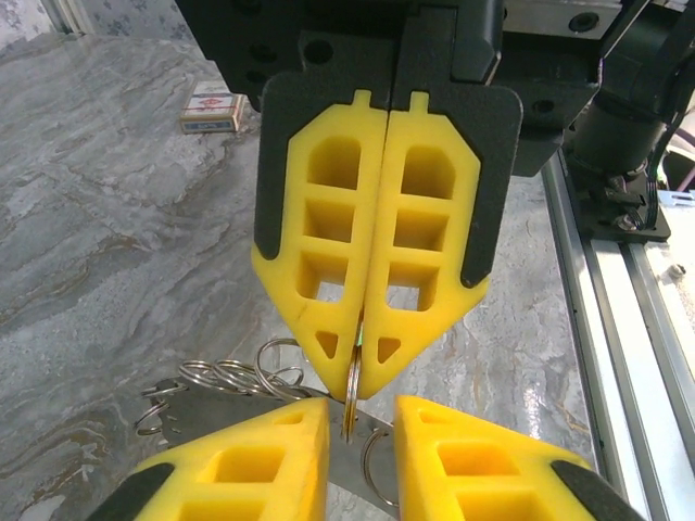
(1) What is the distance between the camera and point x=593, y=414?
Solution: 25.6 cm
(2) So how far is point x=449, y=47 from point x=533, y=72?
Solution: 3.5 cm
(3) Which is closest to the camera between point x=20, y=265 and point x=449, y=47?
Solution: point x=449, y=47
